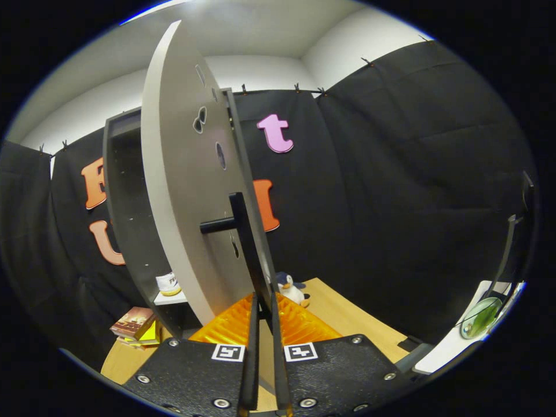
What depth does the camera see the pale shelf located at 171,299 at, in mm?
409 millimeters.
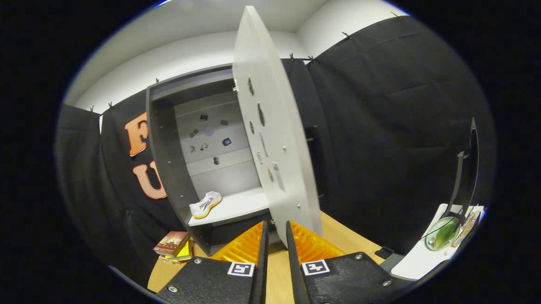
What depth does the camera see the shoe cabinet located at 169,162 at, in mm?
523 millimeters.
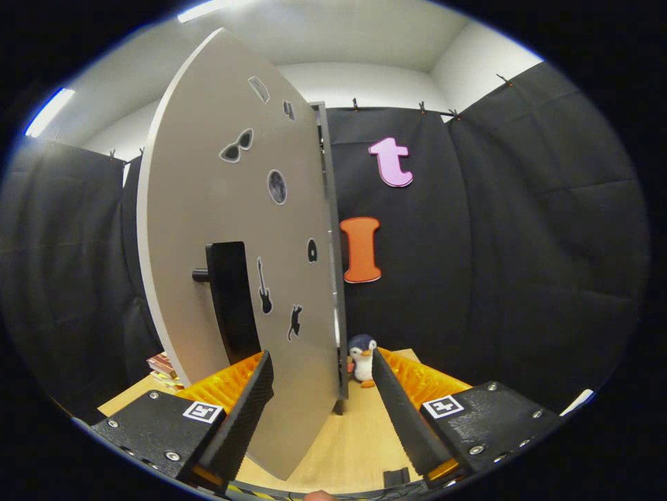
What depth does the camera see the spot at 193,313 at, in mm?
112 millimeters.
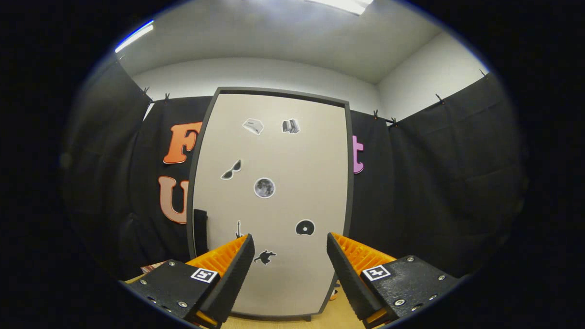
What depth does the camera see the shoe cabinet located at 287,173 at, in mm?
349 millimeters.
